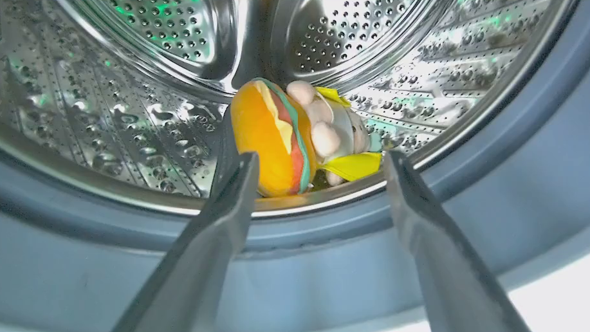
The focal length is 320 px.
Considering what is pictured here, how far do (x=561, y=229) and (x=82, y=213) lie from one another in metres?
0.236

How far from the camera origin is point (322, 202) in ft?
0.714

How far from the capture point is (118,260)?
17.7 cm

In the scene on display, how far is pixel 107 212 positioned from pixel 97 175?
2.7 centimetres

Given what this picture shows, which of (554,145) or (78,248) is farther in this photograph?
(78,248)

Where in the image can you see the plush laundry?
(280, 138)

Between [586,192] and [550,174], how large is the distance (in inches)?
0.64

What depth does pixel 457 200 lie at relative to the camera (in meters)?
0.169

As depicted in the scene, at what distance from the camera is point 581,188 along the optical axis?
4.66 inches

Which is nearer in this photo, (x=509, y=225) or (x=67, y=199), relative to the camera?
(x=509, y=225)

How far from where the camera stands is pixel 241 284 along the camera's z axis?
18.9 cm

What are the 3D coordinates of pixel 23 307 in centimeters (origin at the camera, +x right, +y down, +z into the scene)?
(-11.2, 5.8, 14.0)

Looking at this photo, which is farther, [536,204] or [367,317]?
[367,317]

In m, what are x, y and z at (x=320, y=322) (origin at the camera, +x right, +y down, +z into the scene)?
(0.013, 0.081, 0.168)

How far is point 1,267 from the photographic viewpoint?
0.464 feet

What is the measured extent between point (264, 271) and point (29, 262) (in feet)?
0.366

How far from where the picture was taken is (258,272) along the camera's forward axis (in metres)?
0.196

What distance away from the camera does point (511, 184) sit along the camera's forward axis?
0.477ft
